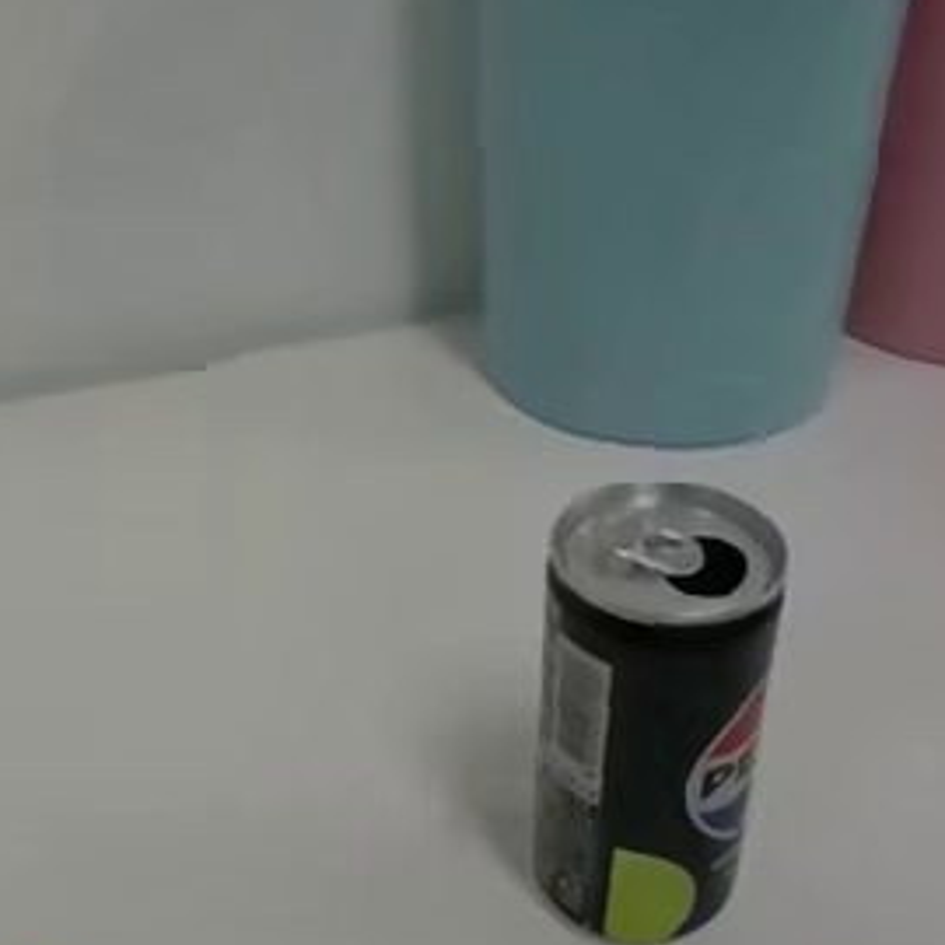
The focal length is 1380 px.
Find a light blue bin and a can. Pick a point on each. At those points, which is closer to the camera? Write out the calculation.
Light blue bin: pixel (687, 22), depth ≈ 44.4 cm
Can: pixel (659, 638), depth ≈ 28.5 cm
Comparison: 28.5 < 44.4
Closer: can
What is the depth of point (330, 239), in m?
0.580
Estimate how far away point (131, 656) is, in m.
0.426
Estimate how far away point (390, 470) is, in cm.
51.9
